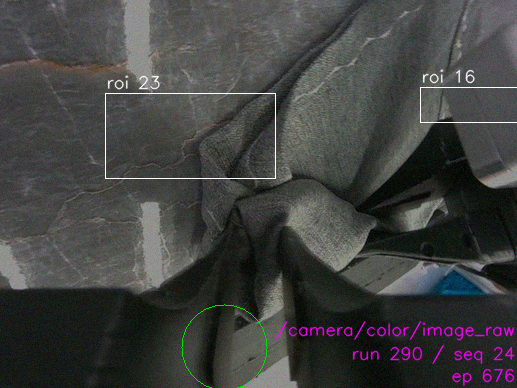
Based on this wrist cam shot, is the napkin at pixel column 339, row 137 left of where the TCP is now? No.
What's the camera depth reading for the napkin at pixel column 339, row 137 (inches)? Somewhere near 7 inches.
